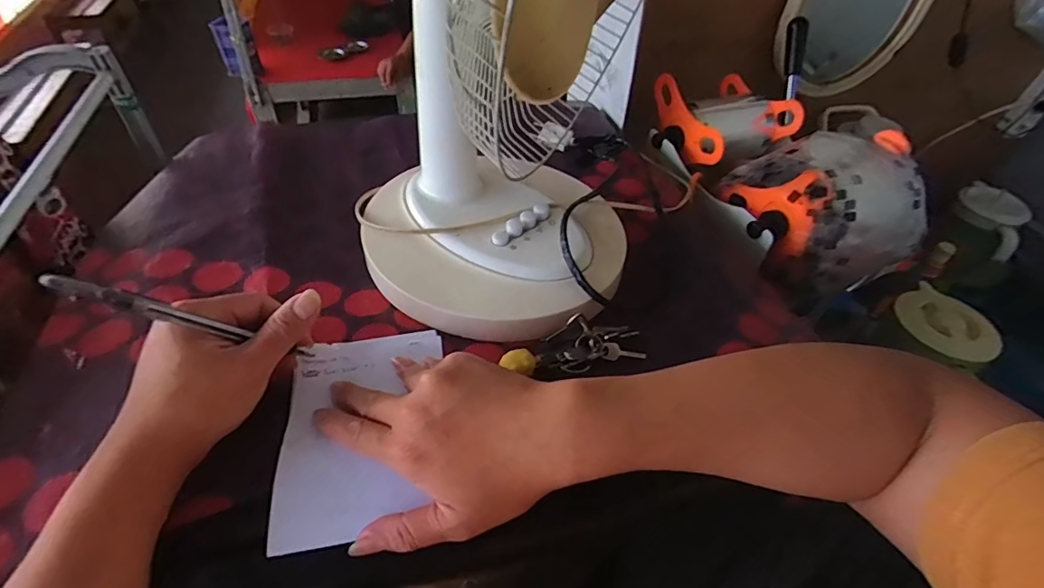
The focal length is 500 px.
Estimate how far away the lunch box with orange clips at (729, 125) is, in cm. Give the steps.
Edge pixels: (658, 118), (805, 118)
Physical size parallel to the image plane ≈ 21.4 cm
Size in pixels = 805 - 658 = 147 px
Distance = focal length · physical size / size in pixels = 500 · 21.4 / 147 = 72.8 cm
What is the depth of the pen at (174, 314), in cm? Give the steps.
Edge pixels: (37, 279), (313, 354)
Physical size parallel to the image plane ≈ 17.4 cm
Size in pixels = √((313 - 37)² + (354 - 279)²) = 286 px
Distance = focal length · physical size / size in pixels = 500 · 17.4 / 286 = 30.4 cm
